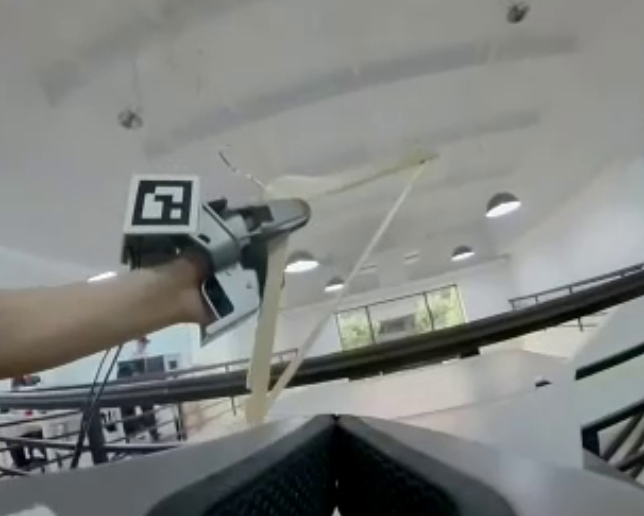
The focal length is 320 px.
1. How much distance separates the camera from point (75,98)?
Maybe 256.0 cm.
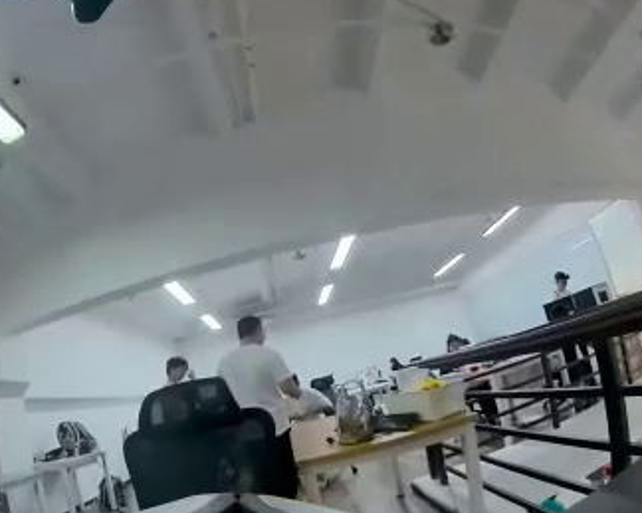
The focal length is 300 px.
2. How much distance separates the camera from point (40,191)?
Maybe 216.1 cm.
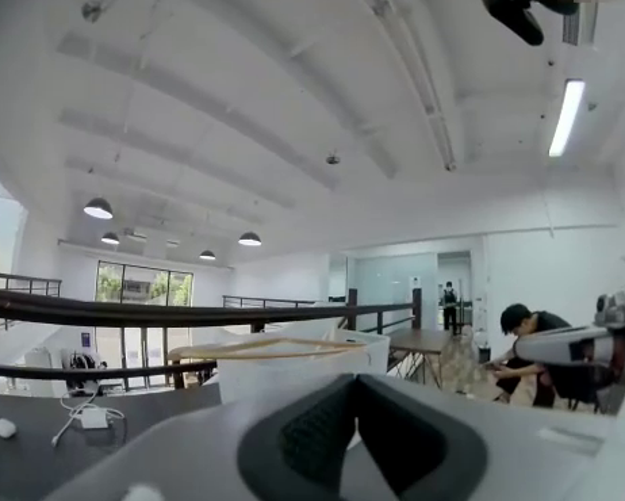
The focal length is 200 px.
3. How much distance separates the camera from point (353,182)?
Maybe 443.0 cm.
